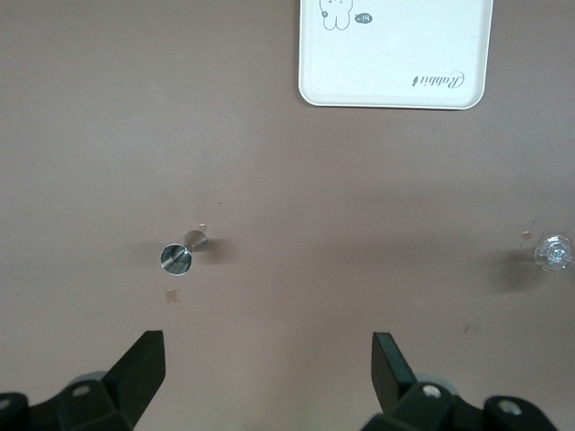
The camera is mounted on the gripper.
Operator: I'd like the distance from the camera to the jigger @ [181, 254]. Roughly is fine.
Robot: 53 centimetres
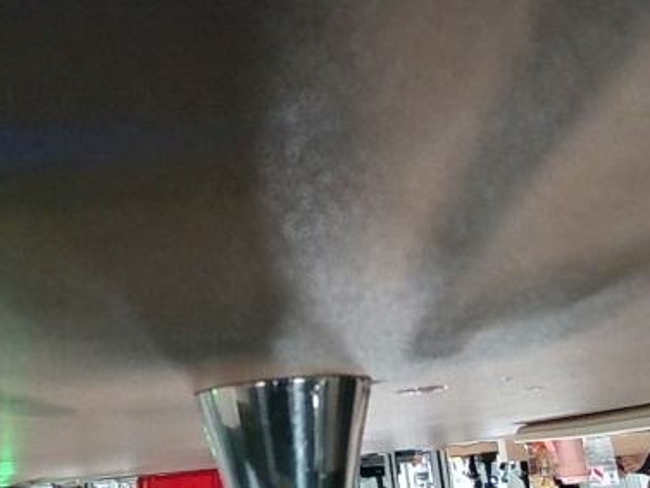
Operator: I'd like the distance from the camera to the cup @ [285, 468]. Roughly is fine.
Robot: 14 centimetres
